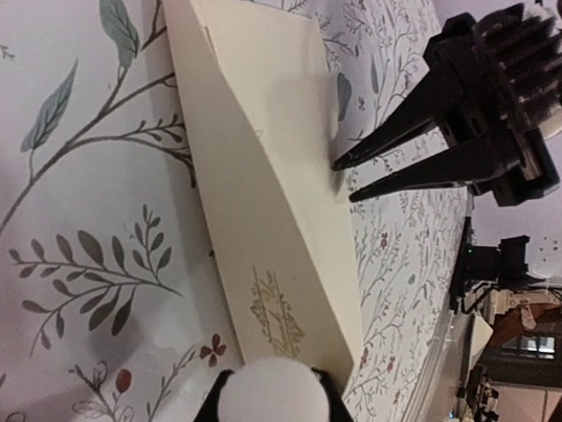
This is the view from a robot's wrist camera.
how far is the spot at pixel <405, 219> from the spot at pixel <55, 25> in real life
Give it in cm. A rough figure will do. 29 cm
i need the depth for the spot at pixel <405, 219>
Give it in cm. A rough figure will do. 30 cm
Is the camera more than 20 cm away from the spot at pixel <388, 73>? Yes
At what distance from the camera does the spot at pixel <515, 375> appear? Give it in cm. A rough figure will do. 302 cm
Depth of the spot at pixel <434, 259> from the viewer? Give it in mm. 410 mm
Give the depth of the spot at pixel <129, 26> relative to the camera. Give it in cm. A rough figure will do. 9 cm
